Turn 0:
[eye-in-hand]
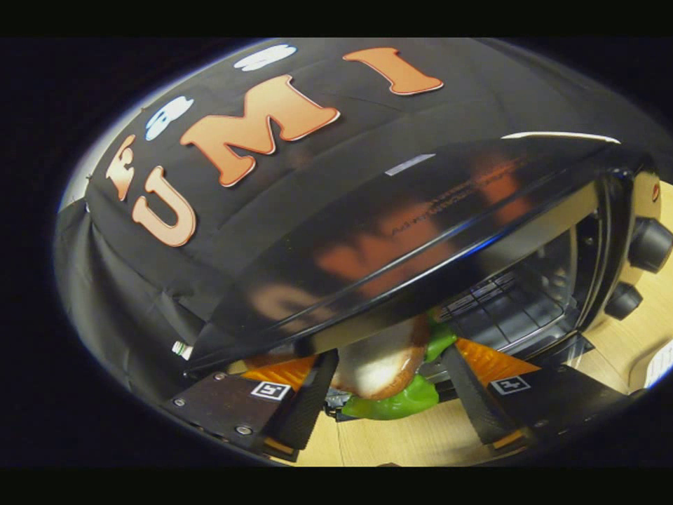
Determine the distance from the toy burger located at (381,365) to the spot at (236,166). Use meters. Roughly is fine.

0.55

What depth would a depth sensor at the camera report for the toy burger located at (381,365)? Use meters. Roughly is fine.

0.12

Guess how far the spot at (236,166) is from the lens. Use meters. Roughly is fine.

0.48

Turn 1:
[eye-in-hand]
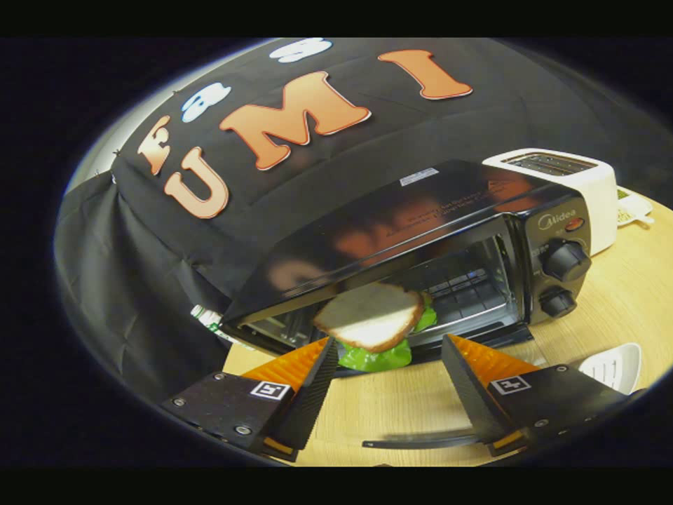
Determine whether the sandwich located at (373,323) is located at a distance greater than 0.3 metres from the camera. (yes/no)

no

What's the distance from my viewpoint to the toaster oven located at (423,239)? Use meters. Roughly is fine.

0.13

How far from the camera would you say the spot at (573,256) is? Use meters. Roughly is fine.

0.08

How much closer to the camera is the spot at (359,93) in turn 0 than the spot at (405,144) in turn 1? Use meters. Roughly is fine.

0.12

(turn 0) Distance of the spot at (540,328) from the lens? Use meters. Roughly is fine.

0.11

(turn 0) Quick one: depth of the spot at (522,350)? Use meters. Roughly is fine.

0.11

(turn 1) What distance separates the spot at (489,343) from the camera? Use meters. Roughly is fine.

0.17

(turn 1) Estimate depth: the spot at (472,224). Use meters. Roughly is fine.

0.11

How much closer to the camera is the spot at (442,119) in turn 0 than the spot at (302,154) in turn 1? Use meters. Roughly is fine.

0.16

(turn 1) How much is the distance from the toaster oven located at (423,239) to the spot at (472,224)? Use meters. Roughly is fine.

0.03

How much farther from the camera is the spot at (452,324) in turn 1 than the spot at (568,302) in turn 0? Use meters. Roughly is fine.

0.13

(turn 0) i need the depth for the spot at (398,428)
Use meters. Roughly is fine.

0.16

